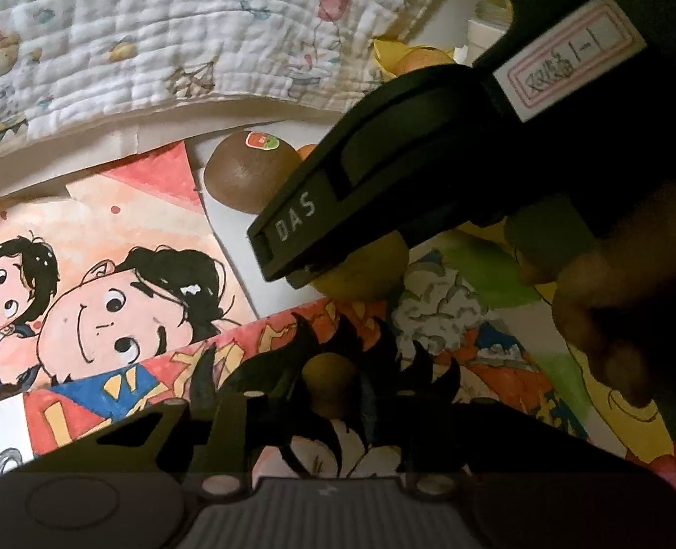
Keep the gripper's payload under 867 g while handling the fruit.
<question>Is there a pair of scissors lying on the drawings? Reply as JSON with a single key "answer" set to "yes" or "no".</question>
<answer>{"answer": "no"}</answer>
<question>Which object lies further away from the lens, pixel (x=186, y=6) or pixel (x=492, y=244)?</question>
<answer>Pixel (x=492, y=244).</answer>
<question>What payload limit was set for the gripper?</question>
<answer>Under 867 g</answer>
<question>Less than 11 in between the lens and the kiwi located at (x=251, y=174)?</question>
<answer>Yes.</answer>
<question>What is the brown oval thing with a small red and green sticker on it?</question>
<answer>A kiwi</answer>
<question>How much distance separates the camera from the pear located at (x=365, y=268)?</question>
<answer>7.1 in.</answer>
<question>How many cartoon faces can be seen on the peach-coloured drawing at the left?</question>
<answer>There are two cartoon faces on it.</answer>
